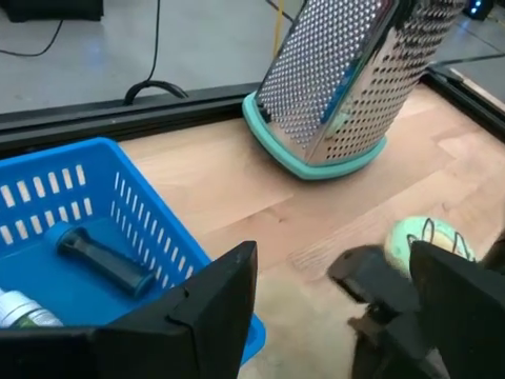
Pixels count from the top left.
How far must I push the gripper forward so the fingertips line up with the blue basket at (27, 267)?
Options: 2.8 inches | 1.6 inches | 8.1 inches | 4.7 inches
2.8 inches
In the left-right direction, how far is the blue basket at (27, 267) from the fingers?
Options: 6.6 inches right | 6.6 inches left
6.6 inches left
vertical offset, wrist-cam image, gripper line to the blue basket at (27, 267)
Options: 2.0 inches down | 2.0 inches up
2.0 inches down
